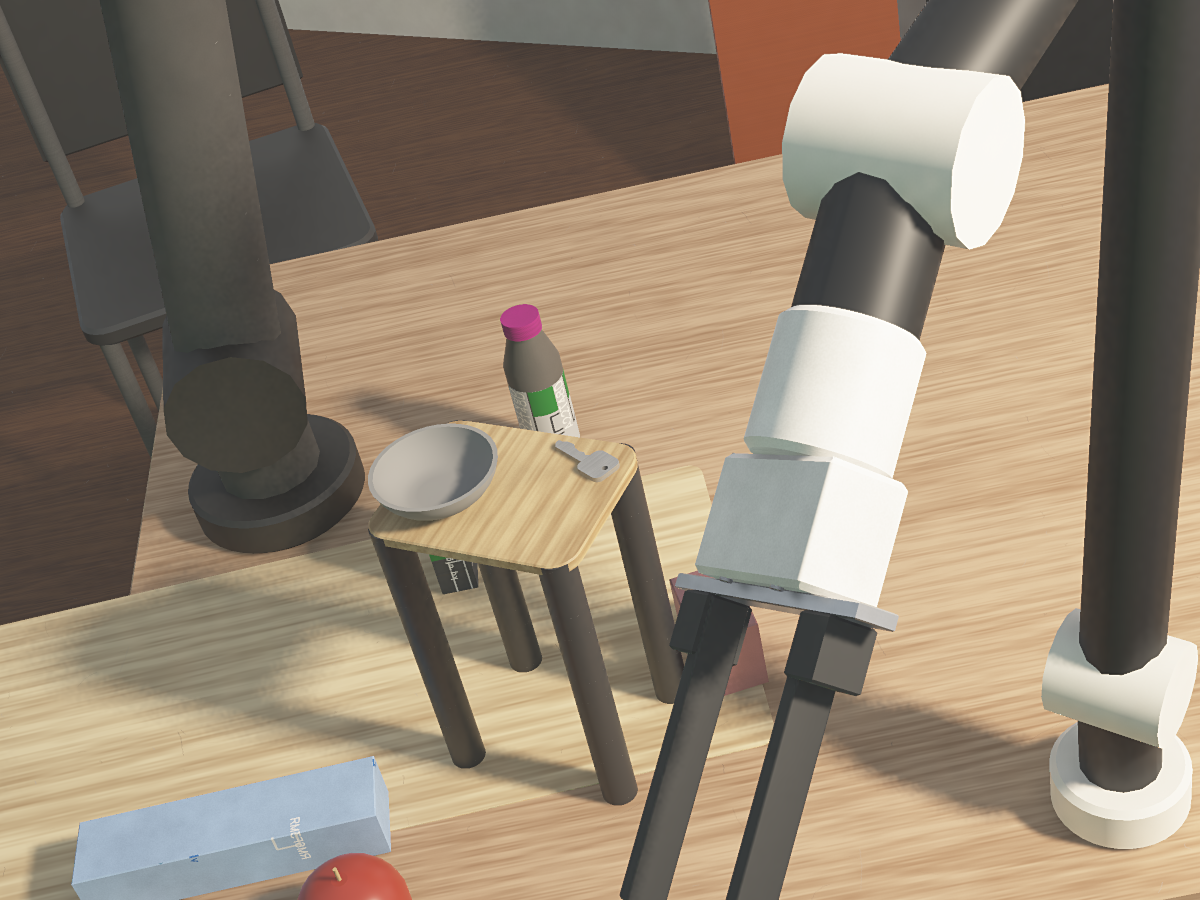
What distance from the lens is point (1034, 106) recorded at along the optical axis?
1.71 meters

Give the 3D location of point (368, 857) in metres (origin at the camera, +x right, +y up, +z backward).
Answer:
(-0.141, -0.248, -1.083)

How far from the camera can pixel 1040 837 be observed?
107.2 centimetres

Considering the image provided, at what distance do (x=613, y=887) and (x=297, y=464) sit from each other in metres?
0.47

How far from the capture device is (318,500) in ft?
4.59

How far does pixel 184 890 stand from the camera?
45.39 inches

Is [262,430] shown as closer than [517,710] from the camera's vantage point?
No

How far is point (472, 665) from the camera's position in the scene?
127.3 centimetres

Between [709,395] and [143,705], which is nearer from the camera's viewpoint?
[143,705]

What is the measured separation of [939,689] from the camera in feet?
3.86

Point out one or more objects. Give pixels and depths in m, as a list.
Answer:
- bowl [434, 471]: 1.098 m
- bottle [536, 374]: 1.359 m

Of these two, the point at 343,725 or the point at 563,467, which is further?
the point at 343,725

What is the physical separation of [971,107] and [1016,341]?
85.1 centimetres

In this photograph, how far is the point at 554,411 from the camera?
4.542 feet

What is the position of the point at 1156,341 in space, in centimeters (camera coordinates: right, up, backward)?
(27.3, 5.3, -87.2)

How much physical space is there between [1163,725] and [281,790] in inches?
21.81

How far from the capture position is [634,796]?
1152 millimetres

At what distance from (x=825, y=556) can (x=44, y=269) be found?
3242 mm
